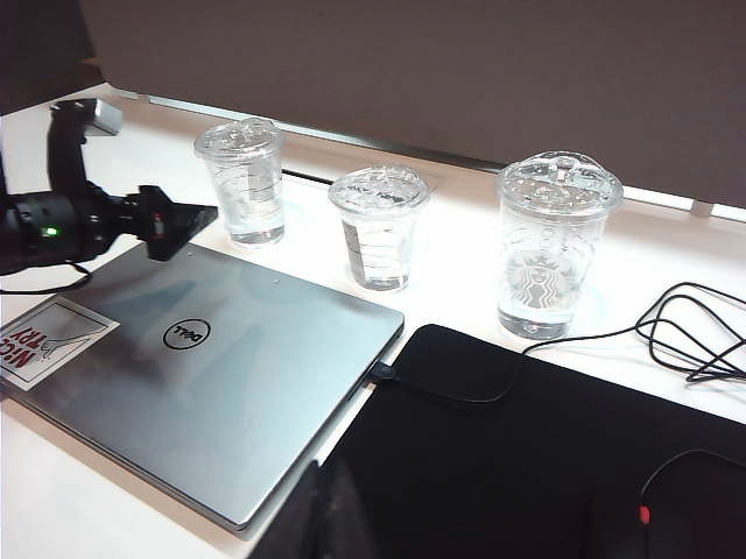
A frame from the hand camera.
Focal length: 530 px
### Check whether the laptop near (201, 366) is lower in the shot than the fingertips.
No.

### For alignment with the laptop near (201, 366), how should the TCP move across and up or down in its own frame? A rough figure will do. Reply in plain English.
In gripper coordinates, pointing the fingers straight at the laptop near (201, 366) calls for a shift of 14 cm left and 21 cm down.

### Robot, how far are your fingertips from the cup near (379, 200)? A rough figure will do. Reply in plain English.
The distance separating the cup near (379, 200) from the fingertips is 40 cm.

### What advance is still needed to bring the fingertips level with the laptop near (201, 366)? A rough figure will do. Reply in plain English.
Along where the gripper points, the separation between its tips and the laptop near (201, 366) is 27 cm.

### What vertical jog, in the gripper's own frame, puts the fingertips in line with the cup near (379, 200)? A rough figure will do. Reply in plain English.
In the end effector's frame, the vertical correction needed to align with the cup near (379, 200) is 11 cm down.

